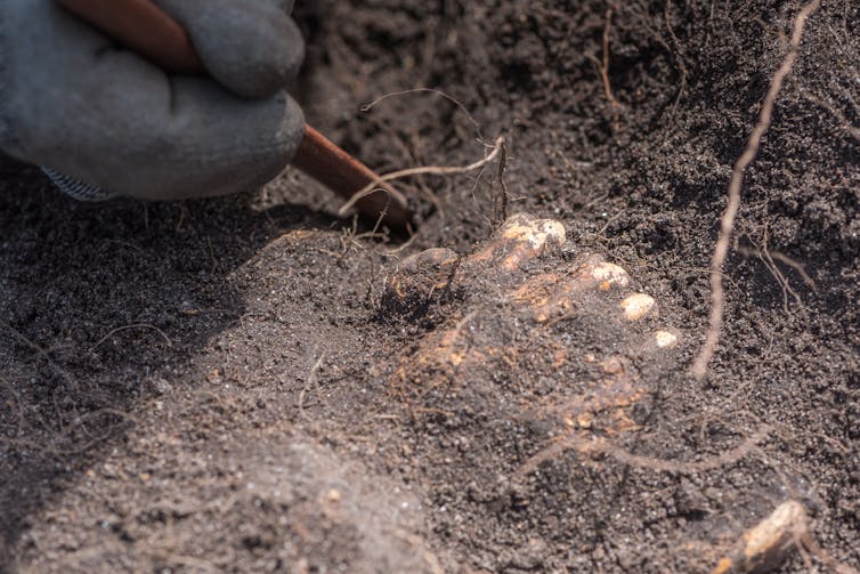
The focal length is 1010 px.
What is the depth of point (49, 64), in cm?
25.3
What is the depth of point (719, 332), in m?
0.287
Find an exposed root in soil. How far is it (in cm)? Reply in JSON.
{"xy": [637, 459], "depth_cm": 27.0}
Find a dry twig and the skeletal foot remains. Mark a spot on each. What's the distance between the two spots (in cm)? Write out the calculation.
Dry twig: pixel (423, 170), depth ~ 28.8 cm
Skeletal foot remains: pixel (529, 336), depth ~ 28.0 cm
Difference across the image ~ 5.5 cm
Depth difference = 28.8 - 28.0 = 0.8 cm
Distance = sqrt(difference across the image**2 + depth difference**2) = sqrt(5.5**2 + 0.8**2) = 5.6 cm
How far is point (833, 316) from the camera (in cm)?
28.1
